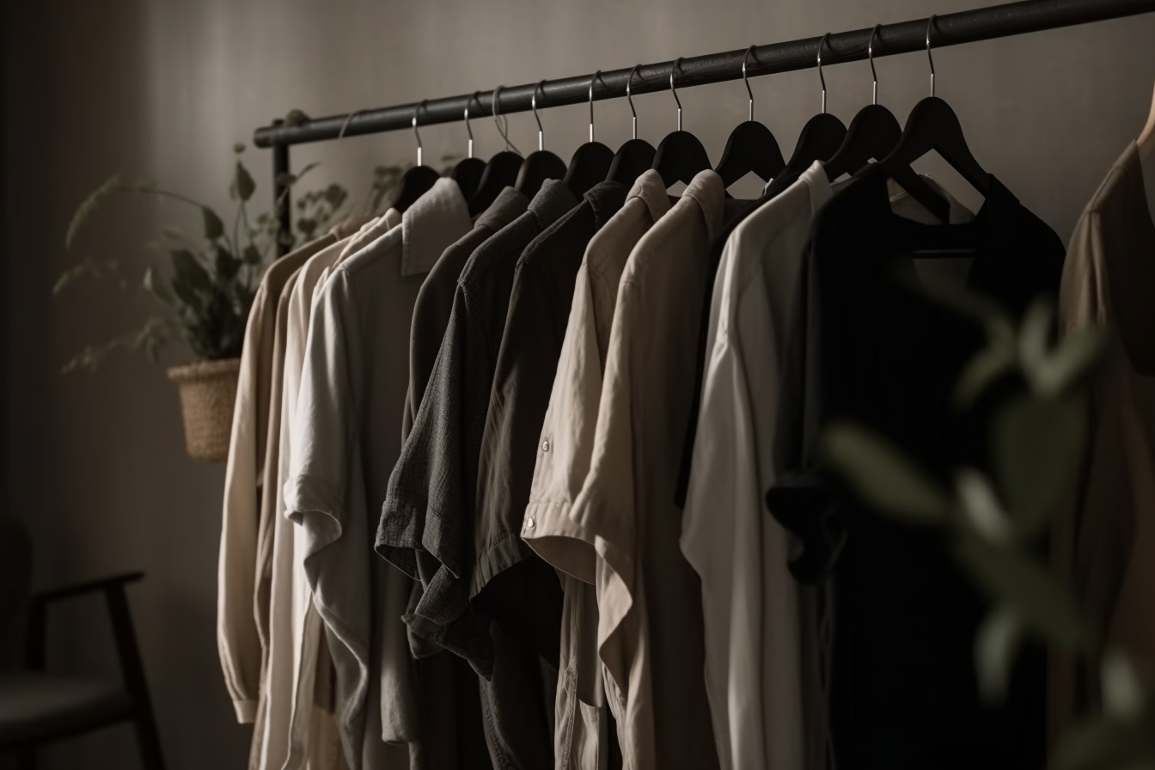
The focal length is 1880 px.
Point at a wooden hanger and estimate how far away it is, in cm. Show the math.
Location: (749, 145)
Opposite edges: (749, 172), (751, 46)
Apparent size = √((751 - 749)² + (172 - 46)²) = 126 px
Real size ≈ 15.6 cm
Distance = focal length × real size / apparent size = 1880 × 15.6 / 126 = 232.8 cm
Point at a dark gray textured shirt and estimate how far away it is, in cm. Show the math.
Location: (459, 436)
Opposite edges: (438, 641), (549, 180)
Apparent size = √((549 - 438)² + (641 - 180)²) = 474 px
Real size ≈ 56.0 cm
Distance = focal length × real size / apparent size = 1880 × 56.0 / 474 = 222.1 cm
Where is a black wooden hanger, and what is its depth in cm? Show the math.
Location: (879, 144)
Opposite edges: (870, 33), (944, 221)
Apparent size = √((944 - 870)² + (221 - 33)²) = 202 px
Real size ≈ 23.6 cm
Distance = focal length × real size / apparent size = 1880 × 23.6 / 202 = 219.6 cm
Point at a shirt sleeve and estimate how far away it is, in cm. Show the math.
Location: (241, 537)
Opposite edges: (238, 720), (262, 284)
Apparent size = √((262 - 238)² + (720 - 284)²) = 437 px
Real size ≈ 60.5 cm
Distance = focal length × real size / apparent size = 1880 × 60.5 / 437 = 260.3 cm
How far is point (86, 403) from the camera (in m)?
3.903
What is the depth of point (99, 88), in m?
3.846
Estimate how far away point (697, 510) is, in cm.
202.2
